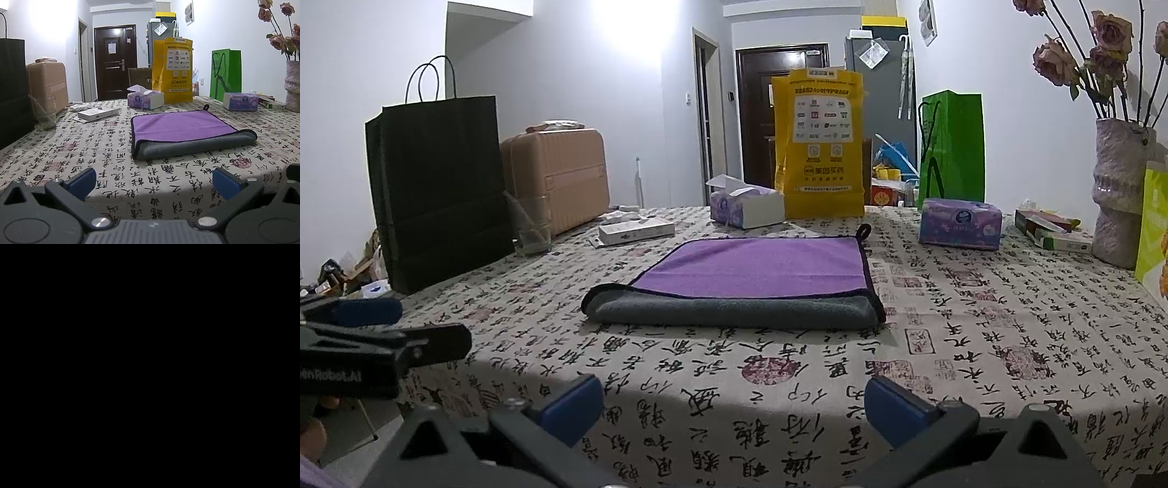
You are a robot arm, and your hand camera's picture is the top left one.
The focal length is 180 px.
In camera coordinates, the green bag located at (225, 74) has a depth of 821 millimeters.
In camera coordinates, the surface at (34, 41) has a depth of 2175 millimeters.
Between the grey underside located at (188, 147) and the yellow bag located at (173, 71), the distance is 499 millimeters.
The photo places the surface at (70, 88) at a depth of 2986 millimeters.
Relative to the camera, the grey underside located at (188, 147) sits at a depth of 363 millimeters.
Taking depth into account, the green bag located at (225, 74) and the calligraphy-print cloth located at (107, 147) are 687 millimeters apart.
From the camera's viewpoint, the farther of the yellow bag located at (173, 71) and the surface at (144, 183) is the yellow bag located at (173, 71).
